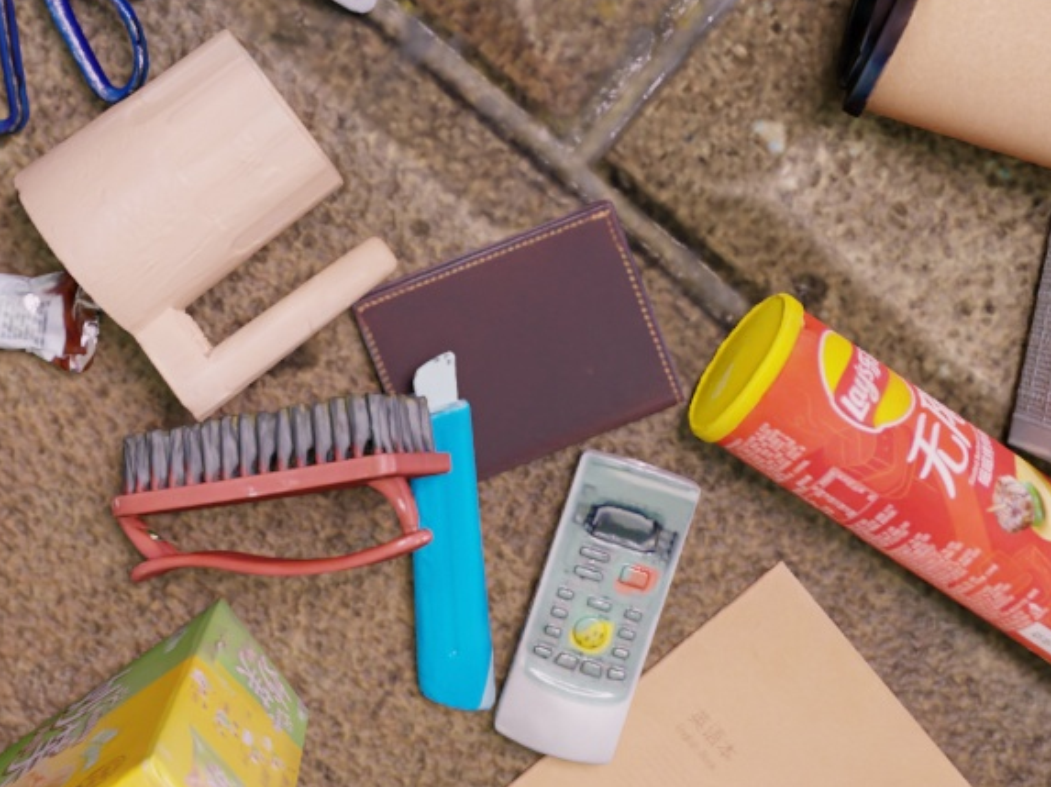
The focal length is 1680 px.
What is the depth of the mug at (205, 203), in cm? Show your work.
Opposite edges: (108, 108), (292, 352)
True span parallel to the image plane ≈ 12.3 cm
Apparent span = √((292 - 108)² + (352 - 108)²) = 306 px
Distance = focal length × true span / apparent span = 1680 × 12.3 / 306 = 67.5 cm
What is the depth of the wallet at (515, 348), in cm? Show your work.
Opposite edges: (383, 389), (643, 288)
True span parallel to the image plane ≈ 12.1 cm
Apparent span = √((643 - 383)² + (389 - 288)²) = 279 px
Distance = focal length × true span / apparent span = 1680 × 12.1 / 279 = 72.9 cm
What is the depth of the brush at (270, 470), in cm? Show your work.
Opposite edges: (114, 515), (451, 461)
True span parallel to the image plane ≈ 14.1 cm
Apparent span = √((451 - 114)² + (515 - 461)²) = 341 px
Distance = focal length × true span / apparent span = 1680 × 14.1 / 341 = 69.5 cm
